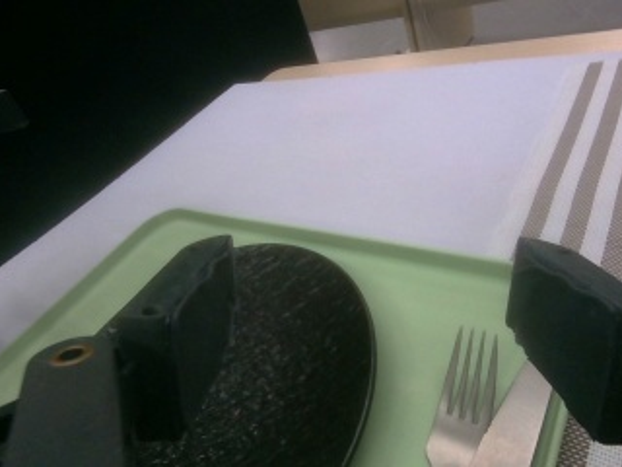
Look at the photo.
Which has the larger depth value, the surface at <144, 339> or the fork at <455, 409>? The fork at <455, 409>
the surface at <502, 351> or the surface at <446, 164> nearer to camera The surface at <502, 351>
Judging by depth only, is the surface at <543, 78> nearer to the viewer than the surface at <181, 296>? No
